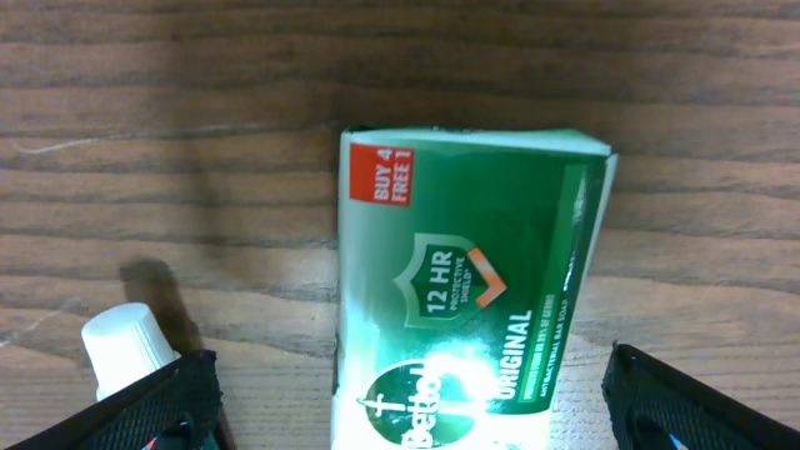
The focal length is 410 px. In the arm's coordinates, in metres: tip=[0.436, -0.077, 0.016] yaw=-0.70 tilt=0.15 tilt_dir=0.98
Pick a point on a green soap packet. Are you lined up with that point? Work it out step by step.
Green soap packet: at (473, 205)
Spot straight below the gripper: (399, 369)
Error right in the image ≈ 0.014 m
Error up in the image ≈ 0.041 m
Image right, in the arm's axes = (cos(yaw), sin(yaw)) = (cos(-0.70), sin(-0.70)) = (0.765, -0.644)
Image up, in the arm's axes = (-sin(yaw), cos(yaw)) = (0.644, 0.765)
Move = error right × image right + error up × image up = 0.014 × (0.765, -0.644) + 0.041 × (0.644, 0.765) = (0.037, 0.022) m
New position = tip + move = (0.436, -0.077) + (0.037, 0.022) = (0.473, -0.055) m
Distance to move = √(0.037² + 0.022²) = 0.043 m
Lined up (within 0.02 m)? 0.043 ≥ 0.02, so no
